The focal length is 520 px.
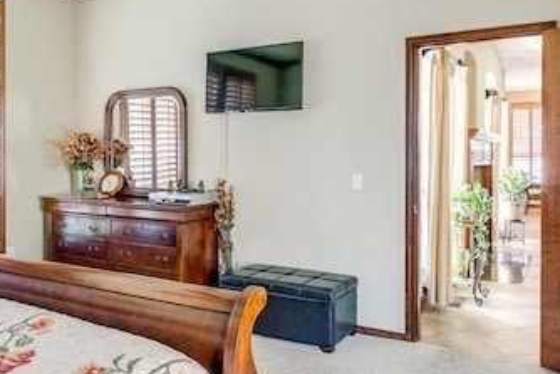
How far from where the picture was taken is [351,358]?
331 centimetres

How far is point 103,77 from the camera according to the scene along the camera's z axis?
491 cm

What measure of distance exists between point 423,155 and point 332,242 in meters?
1.18

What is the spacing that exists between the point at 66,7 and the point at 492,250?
518 cm

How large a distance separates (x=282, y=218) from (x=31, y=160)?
2455 mm

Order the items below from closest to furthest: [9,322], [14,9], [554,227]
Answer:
[9,322]
[554,227]
[14,9]

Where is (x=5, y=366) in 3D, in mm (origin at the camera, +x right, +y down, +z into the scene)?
(-670, 437, 1240)

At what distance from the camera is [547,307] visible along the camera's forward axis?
310 centimetres

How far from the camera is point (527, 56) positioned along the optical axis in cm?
693

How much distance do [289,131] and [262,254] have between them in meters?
1.01

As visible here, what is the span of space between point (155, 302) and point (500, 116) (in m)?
7.18

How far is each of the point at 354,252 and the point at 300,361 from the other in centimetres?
91

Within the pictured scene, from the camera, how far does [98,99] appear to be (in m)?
4.95

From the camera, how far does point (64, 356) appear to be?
129 centimetres

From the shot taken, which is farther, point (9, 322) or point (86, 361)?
point (9, 322)

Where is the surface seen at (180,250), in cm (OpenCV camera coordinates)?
(-76, 48, 389)

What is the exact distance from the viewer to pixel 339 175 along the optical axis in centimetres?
381

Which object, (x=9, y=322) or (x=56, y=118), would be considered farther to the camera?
(x=56, y=118)

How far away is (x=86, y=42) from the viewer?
5.00 m

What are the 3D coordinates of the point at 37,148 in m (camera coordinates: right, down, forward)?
(-2.28, -0.36, 4.73)

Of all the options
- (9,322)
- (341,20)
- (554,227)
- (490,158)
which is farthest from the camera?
(490,158)

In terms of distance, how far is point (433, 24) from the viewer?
3.46 m

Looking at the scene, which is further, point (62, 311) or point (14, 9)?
point (14, 9)
